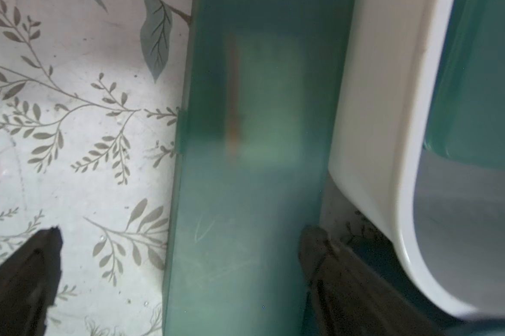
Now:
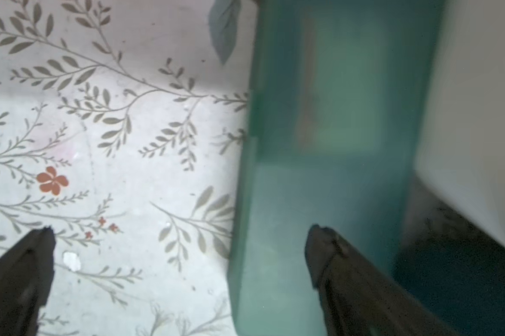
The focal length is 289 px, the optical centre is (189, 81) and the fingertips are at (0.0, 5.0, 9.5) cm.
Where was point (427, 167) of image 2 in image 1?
[338, 174]
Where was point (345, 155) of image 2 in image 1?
[268, 167]
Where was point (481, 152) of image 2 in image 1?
[371, 161]
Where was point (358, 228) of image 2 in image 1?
[279, 234]
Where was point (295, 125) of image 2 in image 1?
[225, 139]
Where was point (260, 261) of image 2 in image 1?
[186, 274]
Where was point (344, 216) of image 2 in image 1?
[267, 224]
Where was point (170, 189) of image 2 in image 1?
[104, 203]
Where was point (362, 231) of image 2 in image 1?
[283, 237]
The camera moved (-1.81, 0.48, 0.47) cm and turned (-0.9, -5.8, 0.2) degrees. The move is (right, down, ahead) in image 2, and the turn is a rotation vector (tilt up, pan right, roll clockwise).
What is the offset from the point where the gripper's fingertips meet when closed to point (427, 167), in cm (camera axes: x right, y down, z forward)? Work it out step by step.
In image 1: (338, 174)
Lens distortion: small
With the camera's turn undone = (338, 174) rotated by (0.9, 5.8, -0.2) degrees = (377, 174)
Shift in x = 377 - 427 = -50 px
Pixels from centre = 377 - 189 = 188 px
Depth = (focal length * move right - pixels from centre * move ahead) / shift = (289 * (-1.81) - 188 * 0.47) / (-50) = (-523.09 - 88.36) / (-50) = -611.45 / (-50) = 12.2 cm
Right of the camera ~ 10.1 cm
Down from the camera ~ 3.4 cm
From the fingertips = (right, down, depth) - fingertips = (10.1, 3.4, 12.2) - (0.0, 5.0, 9.5) = (10.1, -1.6, 2.7) cm
Would the fingertips close on that exact spot? no
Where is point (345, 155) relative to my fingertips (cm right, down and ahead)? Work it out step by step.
In image 1: (268, 167)
Lens distortion: small
With the camera's turn undone = (268, 167) rotated by (0.9, 5.8, -0.2) degrees = (300, 165)
Shift in x = 300 - 345 = -45 px
Pixels from centre = 300 - 189 = 111 px
Depth = (focal length * move right - pixels from centre * move ahead) / shift = (289 * (-1.81) - 111 * 0.47) / (-45) = (-523.09 - 52.17) / (-45) = -575.26 / (-45) = 12.8 cm
Right of the camera ~ 7.0 cm
Down from the camera ~ 3.1 cm
From the fingertips = (right, down, depth) - fingertips = (7.0, 3.1, 12.8) - (0.0, 5.0, 9.5) = (7.0, -1.9, 3.3) cm
Would the fingertips close on that exact spot? no
